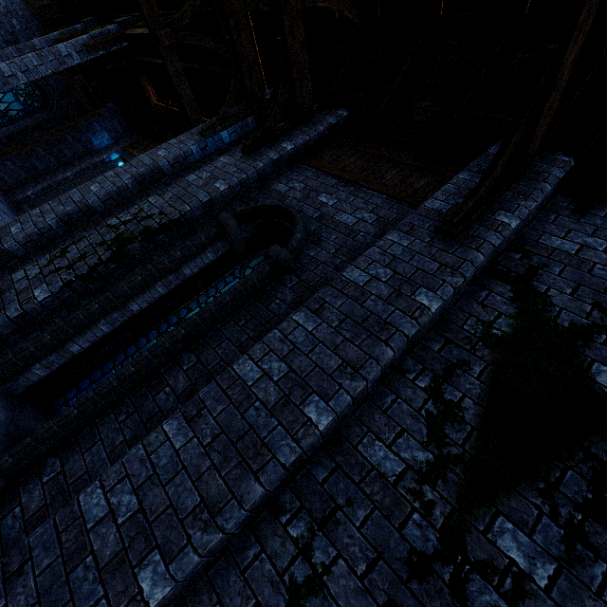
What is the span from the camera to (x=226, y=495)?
217 cm

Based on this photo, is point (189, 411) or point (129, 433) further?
point (129, 433)

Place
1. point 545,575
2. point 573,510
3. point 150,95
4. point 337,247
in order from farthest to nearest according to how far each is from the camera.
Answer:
point 150,95 > point 337,247 > point 573,510 > point 545,575

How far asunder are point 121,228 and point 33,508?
3.66 meters

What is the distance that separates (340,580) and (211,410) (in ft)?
4.91

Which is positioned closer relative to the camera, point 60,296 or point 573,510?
point 573,510

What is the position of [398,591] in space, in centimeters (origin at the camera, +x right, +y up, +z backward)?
(60, -183, -192)

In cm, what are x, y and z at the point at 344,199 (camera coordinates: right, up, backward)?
(63, 159, -464)

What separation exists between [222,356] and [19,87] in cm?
1954

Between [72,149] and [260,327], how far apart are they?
19.3m

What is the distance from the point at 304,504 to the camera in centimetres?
230

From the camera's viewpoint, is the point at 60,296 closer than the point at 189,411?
No

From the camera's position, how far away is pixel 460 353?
9.25ft

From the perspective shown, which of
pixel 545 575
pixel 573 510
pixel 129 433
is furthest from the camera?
pixel 129 433

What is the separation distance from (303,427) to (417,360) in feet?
4.10

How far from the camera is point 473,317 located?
3.02 meters

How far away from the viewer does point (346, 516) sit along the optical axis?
2.21 meters

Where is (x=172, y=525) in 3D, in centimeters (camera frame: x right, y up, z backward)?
(-92, -155, -212)

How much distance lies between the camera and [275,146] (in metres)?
5.56

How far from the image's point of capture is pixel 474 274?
10.5ft

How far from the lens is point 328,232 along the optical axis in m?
4.22

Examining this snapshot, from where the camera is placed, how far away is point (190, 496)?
2.21 m

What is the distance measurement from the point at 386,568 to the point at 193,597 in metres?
1.34
